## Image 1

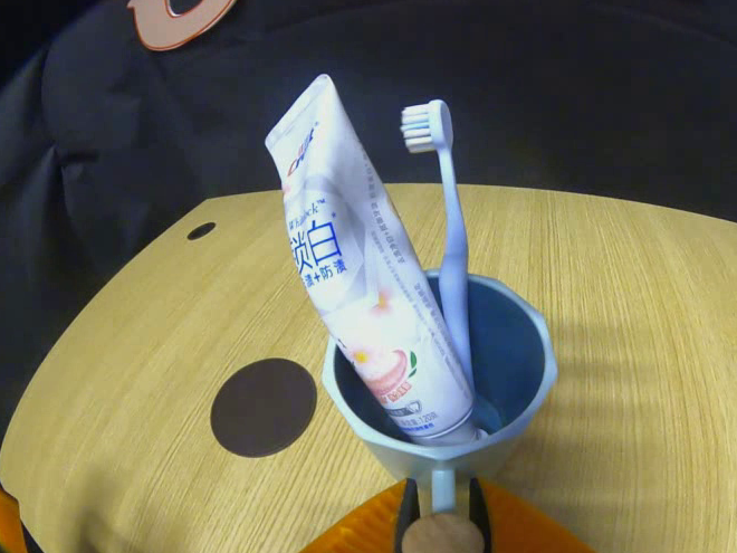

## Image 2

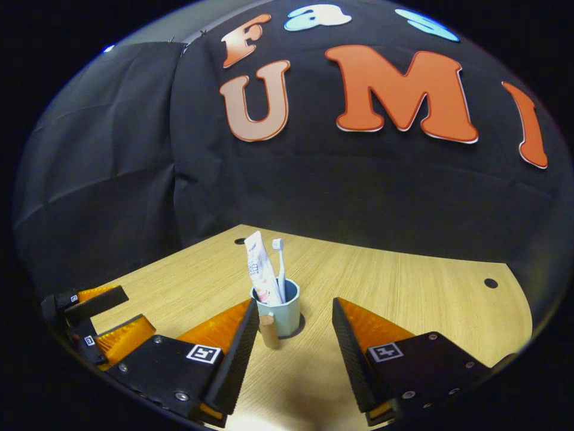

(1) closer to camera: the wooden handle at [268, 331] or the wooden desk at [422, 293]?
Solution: wooden handle
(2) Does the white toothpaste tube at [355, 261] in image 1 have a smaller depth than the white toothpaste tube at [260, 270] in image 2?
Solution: Yes.
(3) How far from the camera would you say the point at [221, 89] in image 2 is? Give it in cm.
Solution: 51
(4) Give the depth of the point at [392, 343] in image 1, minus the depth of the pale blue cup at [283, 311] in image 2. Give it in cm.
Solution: -13
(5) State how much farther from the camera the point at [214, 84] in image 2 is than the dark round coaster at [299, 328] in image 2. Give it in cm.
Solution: 24
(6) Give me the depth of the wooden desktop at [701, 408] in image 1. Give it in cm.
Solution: 14
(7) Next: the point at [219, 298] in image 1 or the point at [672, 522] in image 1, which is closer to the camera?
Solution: point at [672, 522] in image 1
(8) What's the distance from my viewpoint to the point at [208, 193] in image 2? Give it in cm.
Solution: 73
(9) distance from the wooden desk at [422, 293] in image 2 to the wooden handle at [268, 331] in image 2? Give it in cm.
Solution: 35
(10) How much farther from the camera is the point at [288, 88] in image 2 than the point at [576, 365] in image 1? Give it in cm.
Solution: 22
